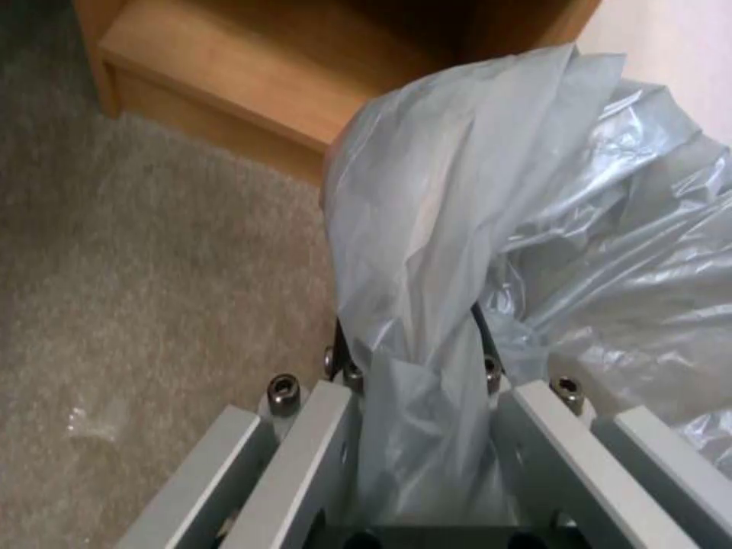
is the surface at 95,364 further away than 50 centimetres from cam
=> No.
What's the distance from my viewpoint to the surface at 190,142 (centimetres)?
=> Around 41.5 centimetres.
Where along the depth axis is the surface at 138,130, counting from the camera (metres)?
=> Around 0.399 metres.
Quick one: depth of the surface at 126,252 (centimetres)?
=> Around 35.1 centimetres.
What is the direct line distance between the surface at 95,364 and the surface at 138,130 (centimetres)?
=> Around 19.7 centimetres.
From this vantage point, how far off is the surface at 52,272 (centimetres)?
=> Around 32.4 centimetres.
